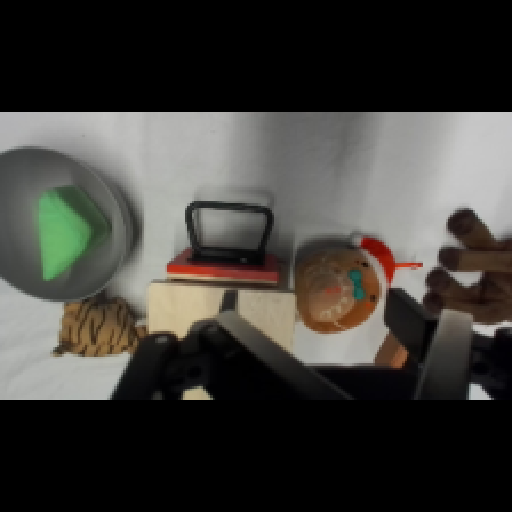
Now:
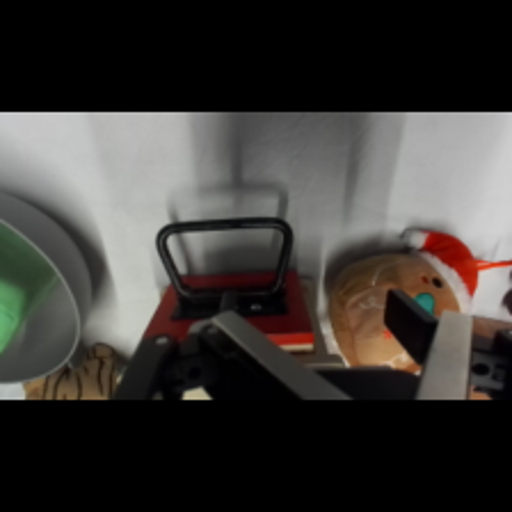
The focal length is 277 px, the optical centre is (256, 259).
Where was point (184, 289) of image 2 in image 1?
[196, 245]
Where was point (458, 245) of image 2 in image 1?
[383, 247]
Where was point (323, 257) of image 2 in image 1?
[294, 248]
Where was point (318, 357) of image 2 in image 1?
[280, 289]
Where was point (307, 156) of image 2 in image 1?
[288, 177]
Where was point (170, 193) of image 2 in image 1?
[198, 188]
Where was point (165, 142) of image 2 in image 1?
[202, 156]
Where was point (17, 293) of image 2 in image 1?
[88, 229]
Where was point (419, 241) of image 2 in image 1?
[357, 241]
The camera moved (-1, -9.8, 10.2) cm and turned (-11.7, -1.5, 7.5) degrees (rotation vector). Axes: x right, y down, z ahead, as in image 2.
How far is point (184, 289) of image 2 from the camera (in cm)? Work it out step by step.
Match in image 1: (196, 245)
Lens distortion: small
Without the rotation = (196, 245) rotated by (11.7, 1.5, -7.5) degrees = (197, 195)
Shift in y = 195 - 289 = -94 px
Pixels from centre = 195 - 259 = -64 px
Depth = (focal length · move down - pixels from centre · move ahead) / shift = (277 · (-9.8) - (-64) · 10.2) / (-94) = (-2714.6 - (-652.8)) / (-94) = -2061.8 / (-94) = 21.9 cm
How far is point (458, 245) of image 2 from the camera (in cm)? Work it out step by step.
Match in image 1: (383, 247)
Lens distortion: small
Without the rotation = (383, 247) rotated by (11.7, 1.5, -7.5) degrees = (390, 171)
Shift in y = 171 - 245 = -74 px
Pixels from centre = 171 - 259 = -88 px
Depth = (focal length · move down - pixels from centre · move ahead) / shift = (277 · (-9.8) - (-88) · 10.2) / (-74) = (-2714.6 - (-897.6)) / (-74) = -1817 / (-74) = 24.6 cm
